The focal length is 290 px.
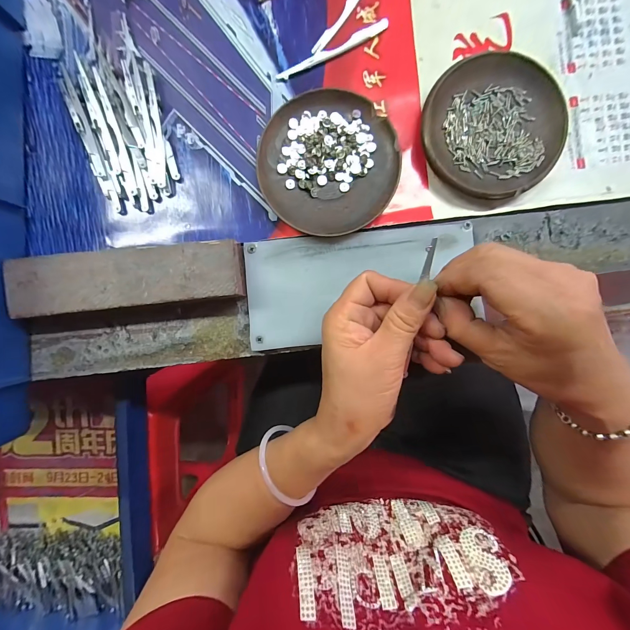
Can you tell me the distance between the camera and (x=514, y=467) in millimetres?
338

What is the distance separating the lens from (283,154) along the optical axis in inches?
9.60

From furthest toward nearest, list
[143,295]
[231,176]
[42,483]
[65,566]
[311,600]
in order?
[42,483], [65,566], [231,176], [143,295], [311,600]

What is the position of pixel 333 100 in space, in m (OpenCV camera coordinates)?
(0.015, -0.179, 0.241)

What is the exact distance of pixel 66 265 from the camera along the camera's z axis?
229 millimetres

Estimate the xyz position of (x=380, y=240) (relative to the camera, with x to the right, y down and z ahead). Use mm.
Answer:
(56, -65, 251)

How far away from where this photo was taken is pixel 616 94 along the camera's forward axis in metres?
0.251

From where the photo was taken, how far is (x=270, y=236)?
0.253 metres

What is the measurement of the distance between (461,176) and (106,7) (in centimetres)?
34.0

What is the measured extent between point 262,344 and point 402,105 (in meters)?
0.240

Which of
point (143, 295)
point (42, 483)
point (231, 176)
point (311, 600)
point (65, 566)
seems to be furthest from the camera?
point (42, 483)

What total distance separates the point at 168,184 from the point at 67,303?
128mm

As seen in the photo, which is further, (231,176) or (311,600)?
(231,176)

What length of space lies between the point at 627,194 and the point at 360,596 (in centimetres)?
38.2

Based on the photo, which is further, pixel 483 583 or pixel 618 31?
pixel 618 31

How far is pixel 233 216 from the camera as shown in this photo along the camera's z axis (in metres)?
0.255

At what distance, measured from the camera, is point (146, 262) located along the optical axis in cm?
22.9

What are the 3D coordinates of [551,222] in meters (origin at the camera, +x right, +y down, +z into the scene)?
(0.207, -0.081, 0.254)

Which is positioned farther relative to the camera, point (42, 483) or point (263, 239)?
point (42, 483)

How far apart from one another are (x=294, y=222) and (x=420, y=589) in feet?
0.923

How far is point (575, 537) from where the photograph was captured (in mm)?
245

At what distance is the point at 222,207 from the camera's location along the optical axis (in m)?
0.255

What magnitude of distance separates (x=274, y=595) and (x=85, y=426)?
1.338ft
